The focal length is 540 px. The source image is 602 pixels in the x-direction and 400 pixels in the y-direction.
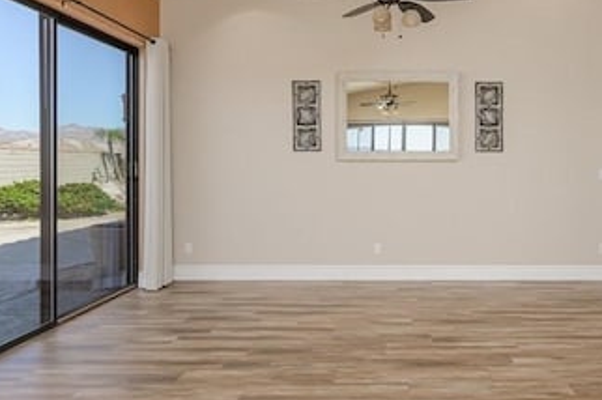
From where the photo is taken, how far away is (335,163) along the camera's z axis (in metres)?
6.30

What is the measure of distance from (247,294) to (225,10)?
3.22 m

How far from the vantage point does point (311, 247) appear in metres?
6.40

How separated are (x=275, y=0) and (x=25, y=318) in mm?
3981

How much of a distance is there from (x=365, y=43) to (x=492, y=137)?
1.83m

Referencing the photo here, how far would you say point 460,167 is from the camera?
6.00 metres

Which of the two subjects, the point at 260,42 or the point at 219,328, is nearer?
the point at 219,328

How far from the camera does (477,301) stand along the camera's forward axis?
509 cm

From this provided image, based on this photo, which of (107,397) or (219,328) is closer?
(107,397)

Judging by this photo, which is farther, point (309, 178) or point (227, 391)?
point (309, 178)

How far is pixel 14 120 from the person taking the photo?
4485 millimetres

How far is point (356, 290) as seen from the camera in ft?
19.0

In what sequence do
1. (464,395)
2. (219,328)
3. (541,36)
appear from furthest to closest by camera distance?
(541,36) > (219,328) > (464,395)

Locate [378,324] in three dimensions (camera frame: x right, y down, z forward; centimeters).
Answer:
(68, 103, 455)

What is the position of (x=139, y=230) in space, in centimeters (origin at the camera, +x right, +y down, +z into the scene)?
(-169, 31, 639)

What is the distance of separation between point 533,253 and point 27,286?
4.89 metres

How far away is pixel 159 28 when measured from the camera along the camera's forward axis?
21.4 feet

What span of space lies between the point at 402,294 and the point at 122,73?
377 centimetres

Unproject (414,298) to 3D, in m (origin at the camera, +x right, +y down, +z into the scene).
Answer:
(1.16, 0.98, 5.36)

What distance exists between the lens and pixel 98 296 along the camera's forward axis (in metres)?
5.83

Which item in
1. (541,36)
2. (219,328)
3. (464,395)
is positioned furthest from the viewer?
(541,36)

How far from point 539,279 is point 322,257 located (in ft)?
8.20

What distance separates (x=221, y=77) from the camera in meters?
6.44
